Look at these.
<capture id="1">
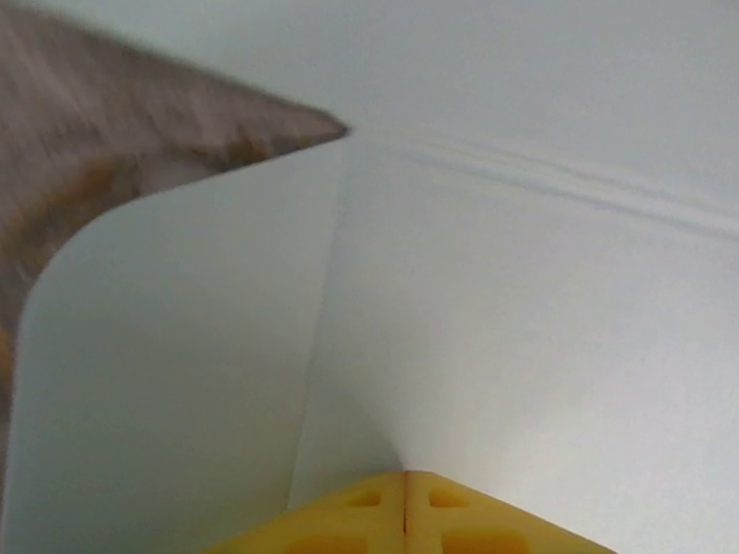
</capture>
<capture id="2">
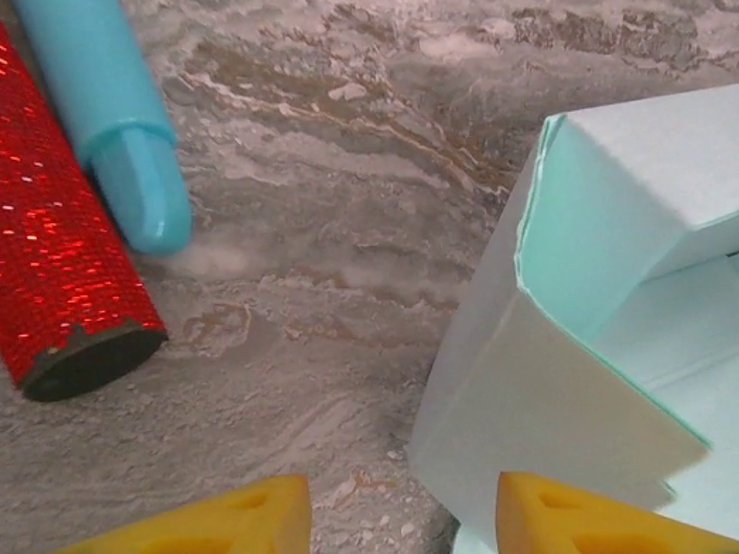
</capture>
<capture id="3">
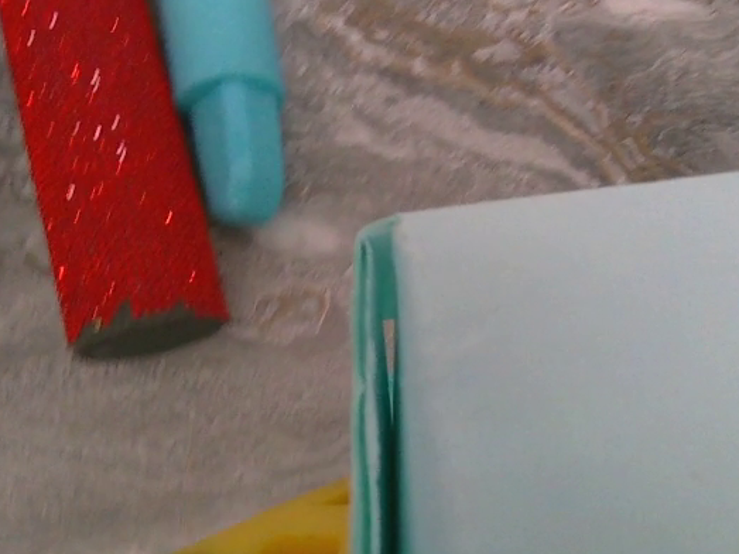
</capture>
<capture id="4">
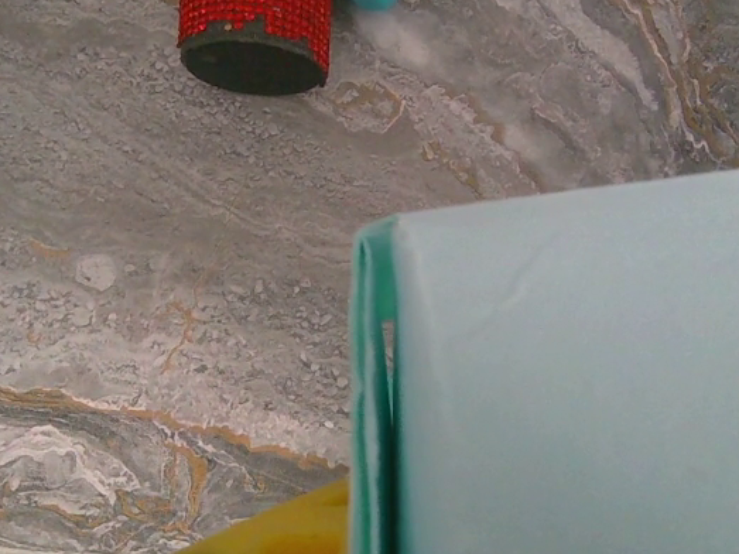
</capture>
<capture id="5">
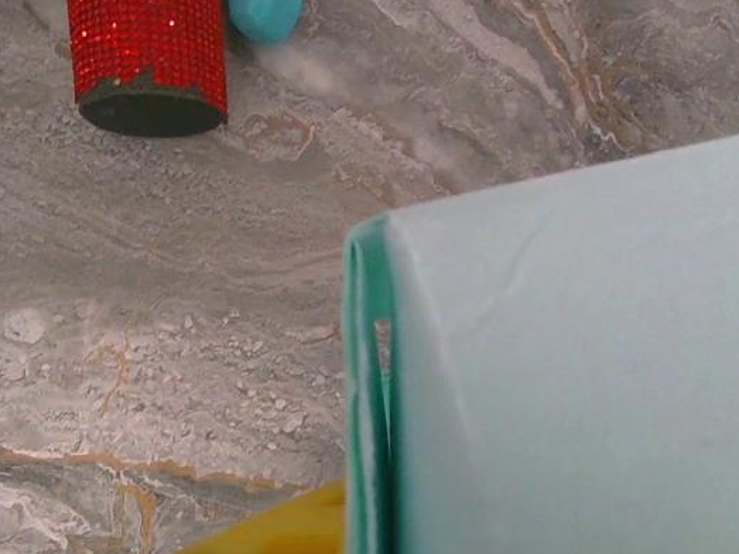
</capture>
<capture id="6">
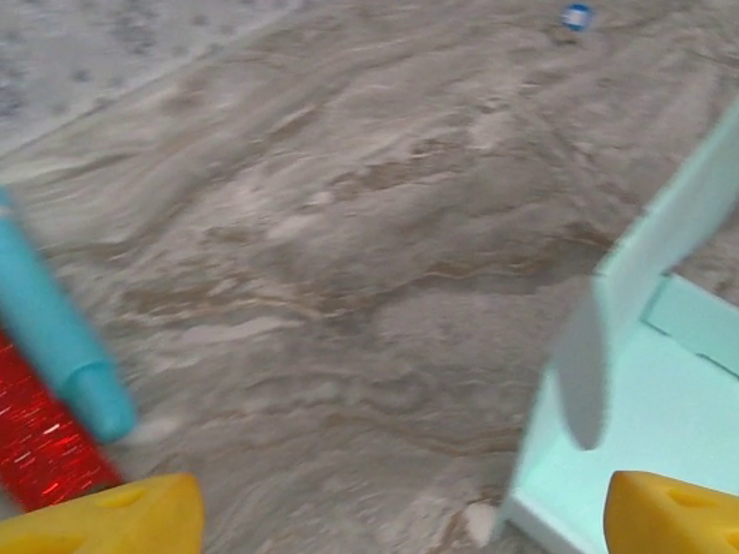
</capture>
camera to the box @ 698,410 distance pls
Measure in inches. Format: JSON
{"result_in": 11.3}
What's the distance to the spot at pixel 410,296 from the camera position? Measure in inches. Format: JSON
{"result_in": 13.4}
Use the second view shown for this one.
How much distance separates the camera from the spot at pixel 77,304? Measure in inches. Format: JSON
{"result_in": 5.5}
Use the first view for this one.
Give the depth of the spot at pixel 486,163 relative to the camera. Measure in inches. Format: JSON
{"result_in": 3.5}
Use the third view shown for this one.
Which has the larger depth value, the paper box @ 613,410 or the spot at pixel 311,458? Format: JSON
{"result": "spot at pixel 311,458"}
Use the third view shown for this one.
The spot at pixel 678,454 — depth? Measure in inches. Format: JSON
{"result_in": 1.9}
